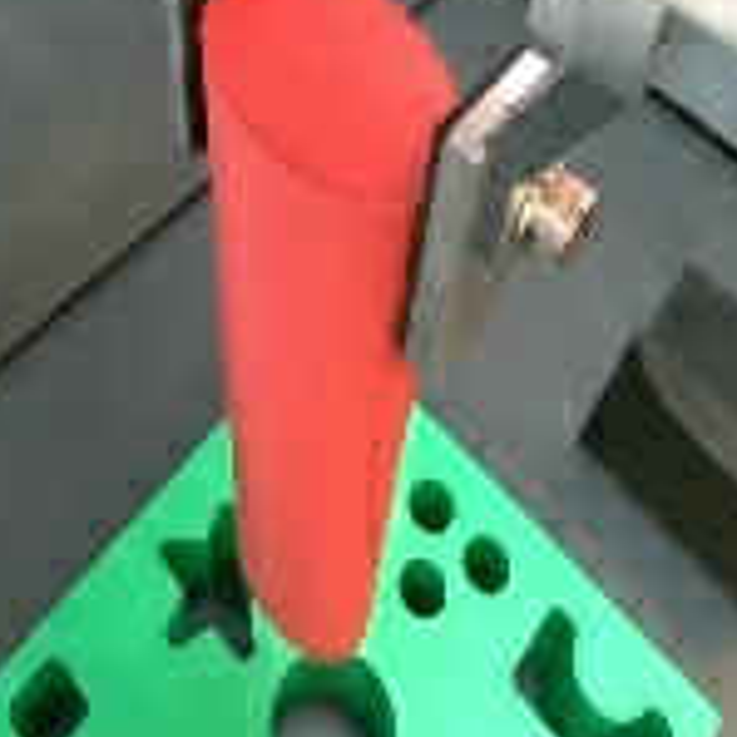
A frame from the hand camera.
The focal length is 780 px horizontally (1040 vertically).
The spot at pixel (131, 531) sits 34.1 centimeters from the camera.
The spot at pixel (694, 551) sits 43.6 centimeters from the camera.
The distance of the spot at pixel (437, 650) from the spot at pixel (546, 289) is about 22.6 centimeters.
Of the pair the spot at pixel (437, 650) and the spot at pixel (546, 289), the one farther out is the spot at pixel (546, 289).
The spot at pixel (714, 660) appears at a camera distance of 41.5 centimeters.
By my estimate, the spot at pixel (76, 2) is 51.4 centimeters from the camera.
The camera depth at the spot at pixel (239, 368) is 16.6 centimeters.
